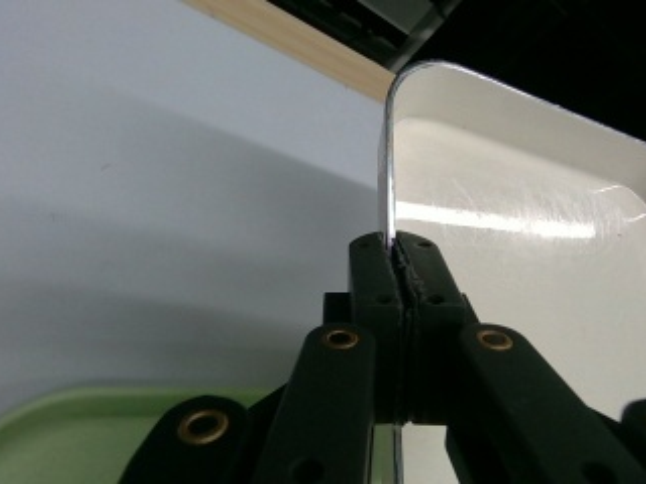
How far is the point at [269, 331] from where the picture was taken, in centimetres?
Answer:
I'd say 19.7 cm.
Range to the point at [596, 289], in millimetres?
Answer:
Its depth is about 155 mm.
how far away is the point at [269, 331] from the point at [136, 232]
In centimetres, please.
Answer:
I get 7.0 cm.
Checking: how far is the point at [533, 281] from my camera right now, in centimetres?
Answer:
14.8 cm, roughly.
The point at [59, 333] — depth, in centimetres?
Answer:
Estimated at 15.2 cm.
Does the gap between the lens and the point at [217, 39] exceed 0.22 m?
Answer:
Yes
